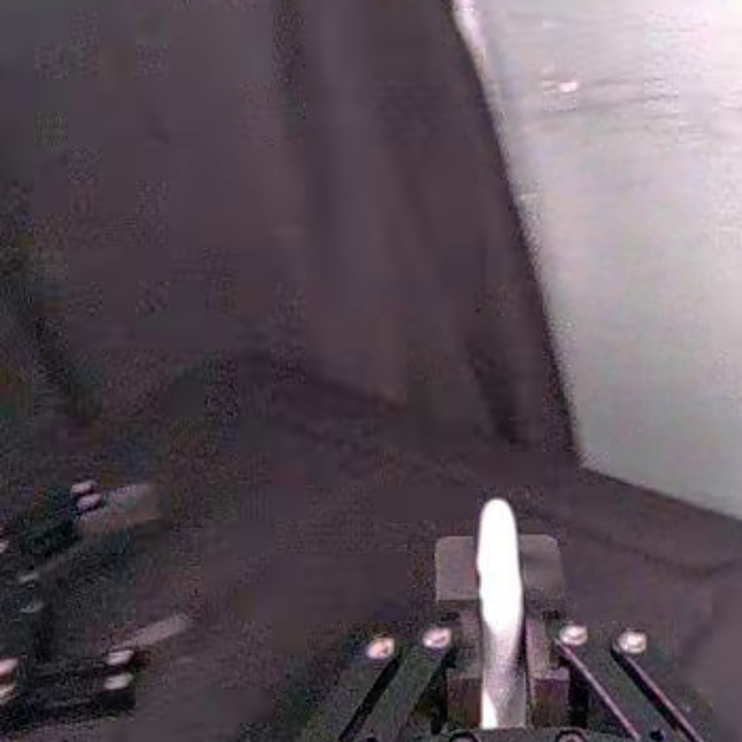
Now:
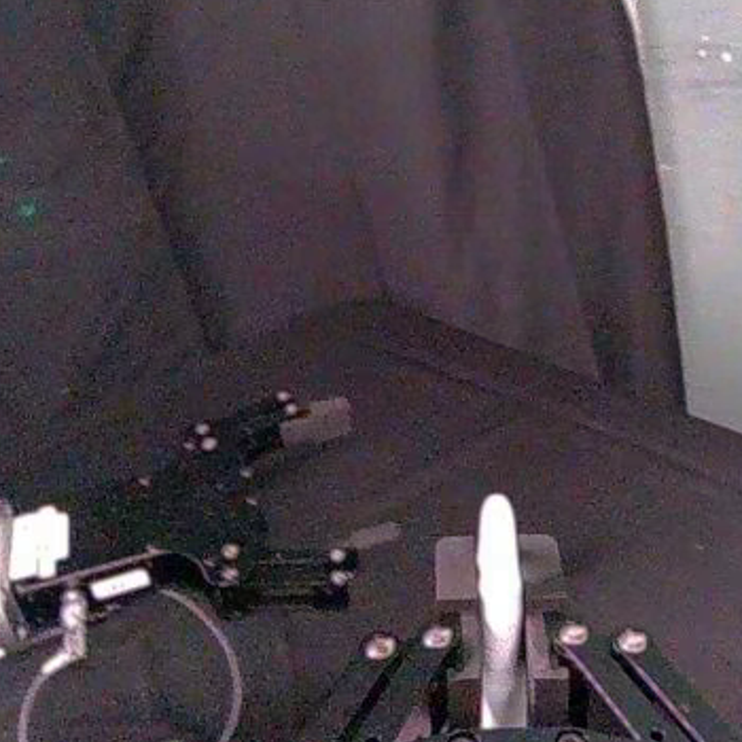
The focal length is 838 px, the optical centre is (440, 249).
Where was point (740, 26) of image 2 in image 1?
[577, 56]
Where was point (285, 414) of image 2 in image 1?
[82, 506]
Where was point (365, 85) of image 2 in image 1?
[214, 140]
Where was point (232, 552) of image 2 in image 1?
[1, 669]
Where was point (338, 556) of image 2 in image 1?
[120, 658]
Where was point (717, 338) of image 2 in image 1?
[595, 359]
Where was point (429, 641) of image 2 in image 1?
on the gripper
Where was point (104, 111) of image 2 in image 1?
out of view
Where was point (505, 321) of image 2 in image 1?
[385, 362]
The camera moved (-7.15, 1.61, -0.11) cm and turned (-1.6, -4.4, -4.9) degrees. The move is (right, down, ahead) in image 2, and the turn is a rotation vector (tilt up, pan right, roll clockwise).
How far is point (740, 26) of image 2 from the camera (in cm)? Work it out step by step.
Same point in image 1: (577, 56)
Lens distortion: small
Without the rotation = (577, 56) rotated by (1.6, 4.4, 4.9) degrees = (663, 43)
Parallax in x = 663 - 740 = -77 px
Pixels from centre = 663 - 440 = 223 px
Depth = (focal length * move right - pixels from centre * move ahead) / parallax = (838 * (-7.15) - 223 * (-0.11)) / (-77) = (-5991.7 - (-24.53)) / (-77) = -5967.17 / (-77) = 77.5 cm
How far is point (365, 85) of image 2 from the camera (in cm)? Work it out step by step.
Same point in image 1: (214, 140)
Lens distortion: small
Without the rotation = (214, 140) rotated by (1.6, 4.4, 4.9) degrees = (292, 102)
Parallax in x = 292 - 365 = -73 px
Pixels from centre = 292 - 440 = -148 px
Depth = (focal length * move right - pixels from centre * move ahead) / parallax = (838 * (-7.15) - (-148) * (-0.11)) / (-73) = (-5991.7 - 16.28) / (-73) = -6007.98 / (-73) = 82.3 cm
